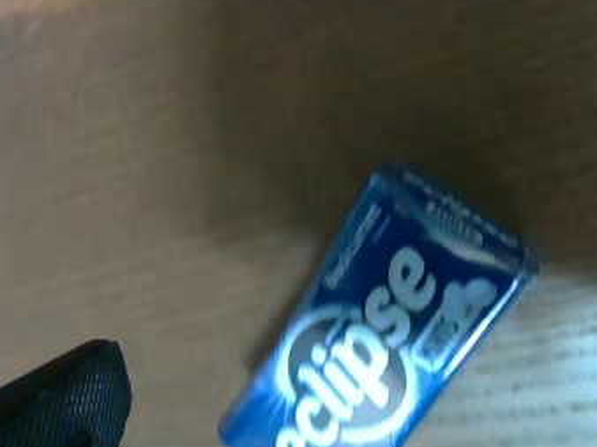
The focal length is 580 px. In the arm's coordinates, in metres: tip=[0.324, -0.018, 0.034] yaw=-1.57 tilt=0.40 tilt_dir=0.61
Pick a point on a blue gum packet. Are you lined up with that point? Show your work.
Blue gum packet: at (426, 272)
Spot straight below the gripper: (404, 327)
Offset right in the picture: about 0.004 m
Offset up in the picture: about 0.012 m
Picture right, in the arm's axes = (cos(yaw), sin(yaw)) = (cos(-1.57), sin(-1.57)) = (0.001, -1.000)
Picture up, in the arm's axes = (-sin(yaw), cos(yaw)) = (1.000, 0.001)
Move = offset right * picture right + offset up * picture up = 0.004 * (0.001, -1.000) + 0.012 * (1.000, 0.001) = (0.012, -0.004) m
Target = tip + move = (0.324, -0.018) + (0.012, -0.004) = (0.336, -0.022) m
Length of the move = sqrt(0.012^2 + (-0.004)^2) = 0.013 m
Lined up (within 0.02 m)? 0.013 < 0.02, so yes
